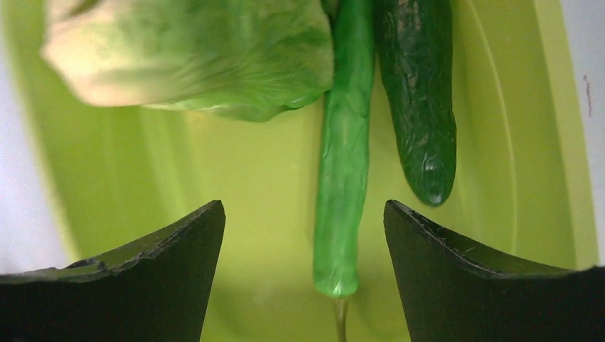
Assess if the spot at pixel [466, 302] is at a larger distance from the camera than the spot at pixel [382, 155].
a: Yes
b: No

b

Could you check which is nearer to the camera, the spot at pixel [108, 150] or the spot at pixel [324, 43]?
a: the spot at pixel [108, 150]
b: the spot at pixel [324, 43]

b

Quick one: the spot at pixel [548, 297] nearer the lens than the spot at pixel [509, 236]?
a: Yes
b: No

a

dist the spot at pixel [108, 150] to the spot at pixel [324, 43]?
a: 6.4 cm
b: 10.6 cm
c: 17.5 cm

c

Is the camera more than 22 cm away from the spot at pixel [519, 26]?
a: Yes
b: No

b

